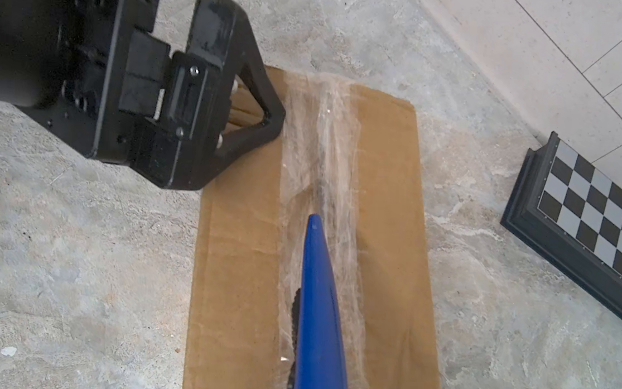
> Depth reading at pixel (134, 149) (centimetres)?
15.5 centimeters
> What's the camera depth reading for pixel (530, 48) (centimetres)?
51.1 centimeters
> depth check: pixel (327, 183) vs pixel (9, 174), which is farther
pixel (9, 174)
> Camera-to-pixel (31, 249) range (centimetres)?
29.8 centimeters
